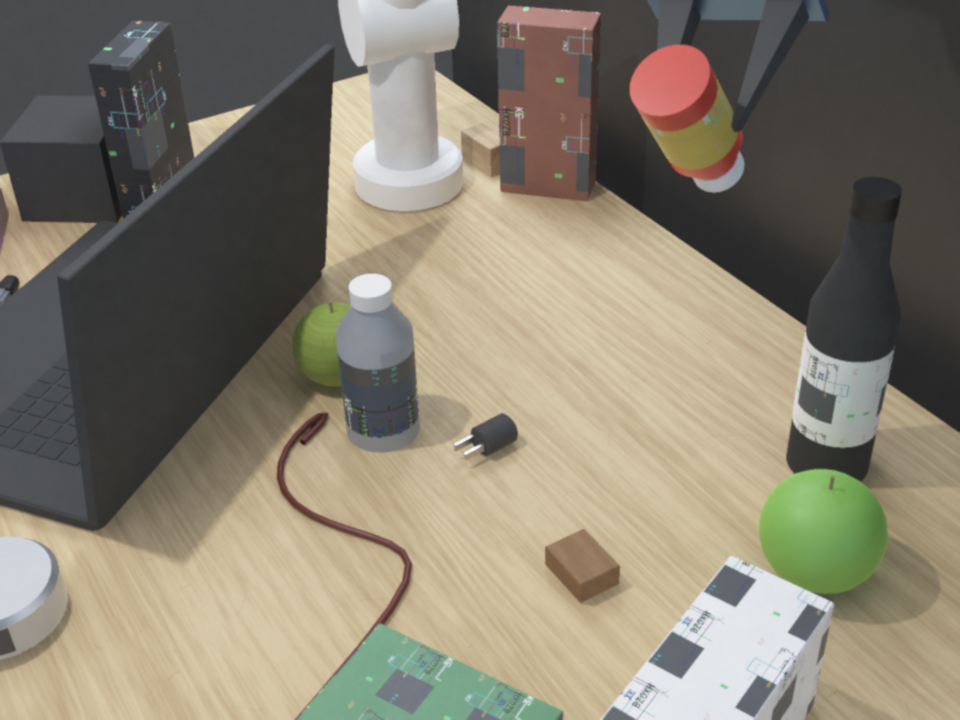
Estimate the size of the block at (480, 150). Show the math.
Physical size ≈ 4.7 cm
Opposite edges: (480, 124), (480, 169)
Size in the image = 169 − 124 = 45 px
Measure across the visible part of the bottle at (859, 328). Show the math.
Physical size ≈ 5.8 cm
Opposite edges: (807, 320), (896, 335)
Size in the image = √((896 − 807)² + (335 − 320)²) = 90 px
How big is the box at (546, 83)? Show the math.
Physical size ≈ 18.2 cm
Opposite edges: (543, 196), (549, 9)
Size in the image = √((549 − 543)² + (196 − 9)²) = 187 px
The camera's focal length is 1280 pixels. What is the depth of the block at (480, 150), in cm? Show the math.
Distance from the camera = focal length × physical size / size in the image = 1280 × 4.7 / 45 = 133.7 cm
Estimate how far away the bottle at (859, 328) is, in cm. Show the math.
Distance from the camera = focal length × physical size / size in the image = 1280 × 5.8 / 90 = 82.5 cm
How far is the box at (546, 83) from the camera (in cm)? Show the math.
Distance from the camera = focal length × physical size / size in the image = 1280 × 18.2 / 187 = 124.6 cm
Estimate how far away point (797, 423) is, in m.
0.918
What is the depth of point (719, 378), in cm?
103.3
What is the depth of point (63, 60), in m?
3.251
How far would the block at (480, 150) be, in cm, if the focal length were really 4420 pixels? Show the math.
Distance from the camera = focal length × physical size / size in the image = 4420 × 4.7 / 45 = 461.6 cm
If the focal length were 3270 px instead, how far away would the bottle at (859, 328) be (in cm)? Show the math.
Distance from the camera = focal length × physical size / size in the image = 3270 × 5.8 / 90 = 210.7 cm
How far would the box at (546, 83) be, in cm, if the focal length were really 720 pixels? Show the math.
Distance from the camera = focal length × physical size / size in the image = 720 × 18.2 / 187 = 70.1 cm
